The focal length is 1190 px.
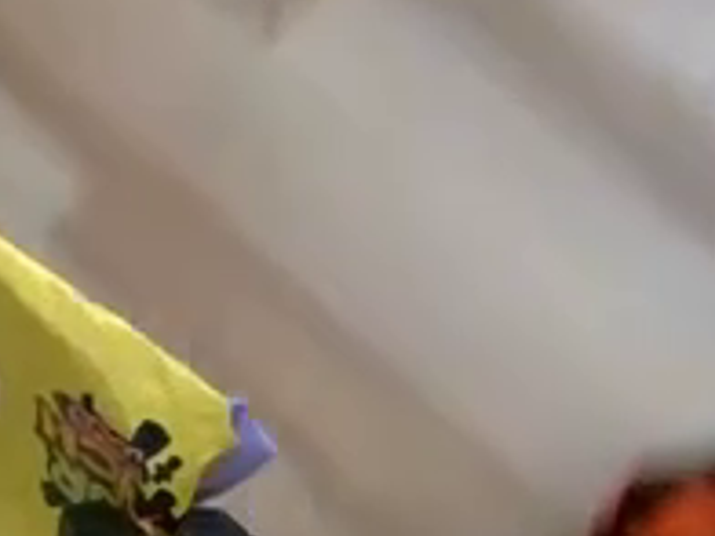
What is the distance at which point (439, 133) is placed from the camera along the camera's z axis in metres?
0.23

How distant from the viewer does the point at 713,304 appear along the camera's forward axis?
220mm

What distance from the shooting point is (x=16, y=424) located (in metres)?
0.11

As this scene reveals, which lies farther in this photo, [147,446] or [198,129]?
[198,129]

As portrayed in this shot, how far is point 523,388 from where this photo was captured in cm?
21.1

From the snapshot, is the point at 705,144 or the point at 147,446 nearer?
the point at 147,446

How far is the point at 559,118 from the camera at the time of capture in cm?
23.1

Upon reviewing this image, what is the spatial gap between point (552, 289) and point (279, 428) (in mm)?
53

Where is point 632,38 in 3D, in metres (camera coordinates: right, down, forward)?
(0.048, -0.041, 0.238)

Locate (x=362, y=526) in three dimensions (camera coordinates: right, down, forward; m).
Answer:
(0.001, 0.043, 0.199)

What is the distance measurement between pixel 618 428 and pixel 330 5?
93mm

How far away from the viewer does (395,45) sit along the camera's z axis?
233 mm

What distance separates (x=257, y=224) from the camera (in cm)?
21.8

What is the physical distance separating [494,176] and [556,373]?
1.47 inches

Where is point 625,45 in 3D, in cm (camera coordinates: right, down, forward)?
(4.6, -4.0, 23.7)

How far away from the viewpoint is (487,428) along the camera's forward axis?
208 millimetres

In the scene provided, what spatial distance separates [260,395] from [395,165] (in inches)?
1.94

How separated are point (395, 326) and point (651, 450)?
0.04 metres

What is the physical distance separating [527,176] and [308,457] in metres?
0.06

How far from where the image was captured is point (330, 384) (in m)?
0.21
